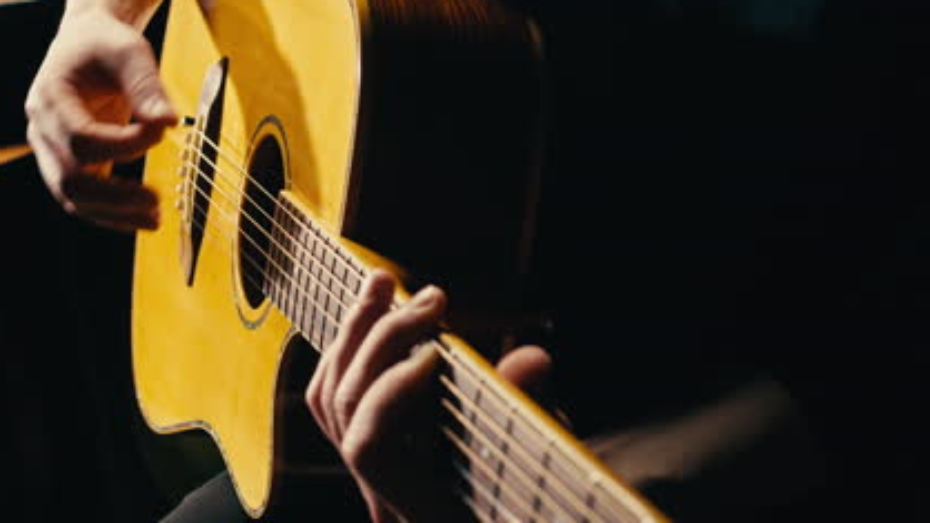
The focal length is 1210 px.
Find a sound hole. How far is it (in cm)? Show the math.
Pixel: (261, 221)
Endpoints: (254, 308), (268, 134)
Size in pixels = √((268 − 254)² + (308 − 134)²) = 175 px
Actual size ≈ 10.2 cm
Distance from the camera = focal length × actual size / size in pixels = 1210 × 10.2 / 175 = 70.5 cm
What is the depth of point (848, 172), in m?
0.610
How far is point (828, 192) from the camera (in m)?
0.615
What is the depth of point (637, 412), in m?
0.632
